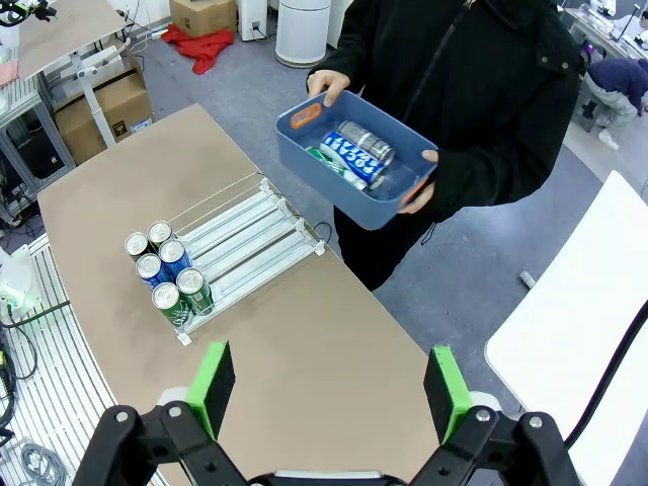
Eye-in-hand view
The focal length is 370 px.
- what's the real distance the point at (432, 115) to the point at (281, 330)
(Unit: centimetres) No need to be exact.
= 54
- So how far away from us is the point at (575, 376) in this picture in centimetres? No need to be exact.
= 75
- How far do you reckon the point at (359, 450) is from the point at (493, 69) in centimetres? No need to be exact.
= 76
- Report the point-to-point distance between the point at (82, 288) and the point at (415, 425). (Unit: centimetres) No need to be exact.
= 82
